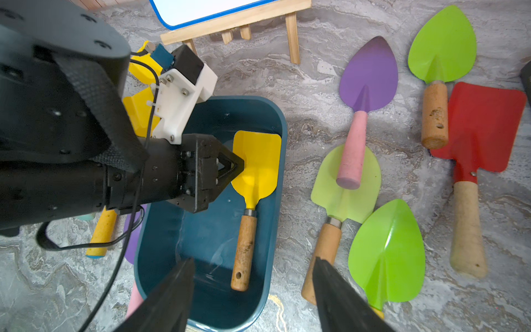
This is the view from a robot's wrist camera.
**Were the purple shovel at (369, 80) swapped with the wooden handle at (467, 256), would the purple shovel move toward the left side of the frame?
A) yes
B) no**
B

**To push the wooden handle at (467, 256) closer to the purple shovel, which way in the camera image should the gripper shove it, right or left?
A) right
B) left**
B

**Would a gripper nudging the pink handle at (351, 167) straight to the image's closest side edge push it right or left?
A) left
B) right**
B

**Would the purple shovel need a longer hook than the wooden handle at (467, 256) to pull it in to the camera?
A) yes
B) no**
A

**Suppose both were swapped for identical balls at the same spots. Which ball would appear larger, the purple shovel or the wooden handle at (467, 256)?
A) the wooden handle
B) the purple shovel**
A

